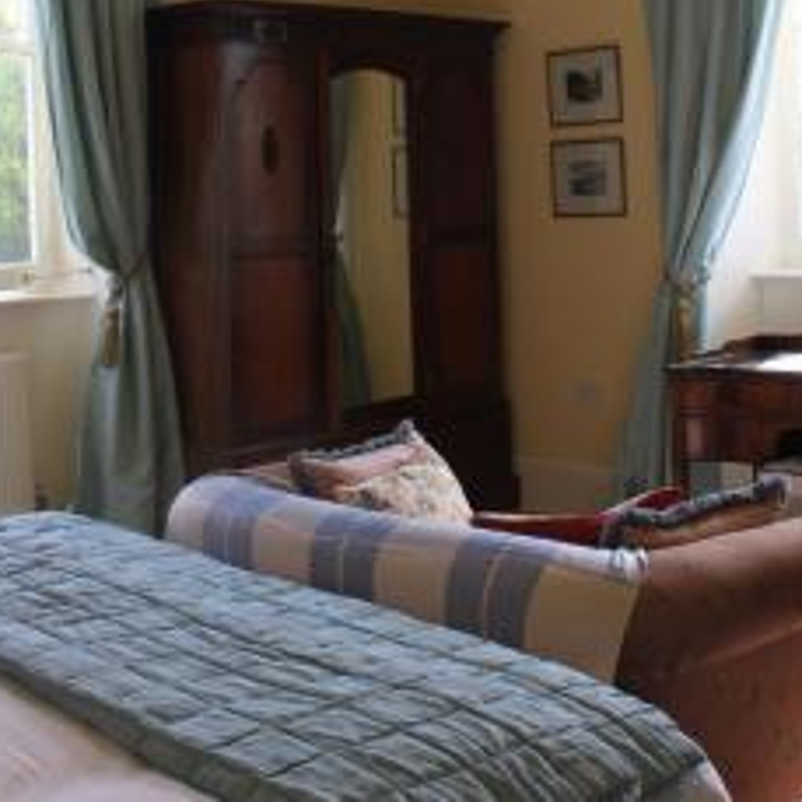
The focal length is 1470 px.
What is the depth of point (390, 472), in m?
3.082
